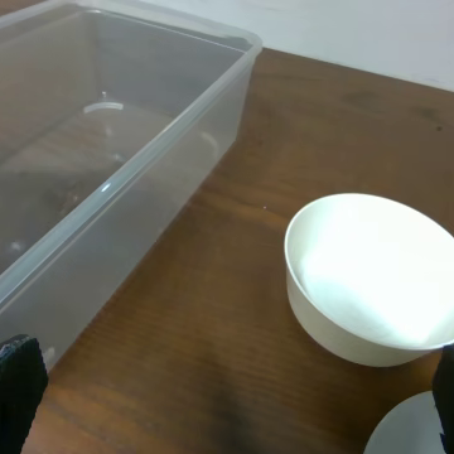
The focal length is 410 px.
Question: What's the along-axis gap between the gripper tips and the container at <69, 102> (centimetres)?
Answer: 32.4

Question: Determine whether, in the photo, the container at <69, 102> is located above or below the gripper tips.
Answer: above

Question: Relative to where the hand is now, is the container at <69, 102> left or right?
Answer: left

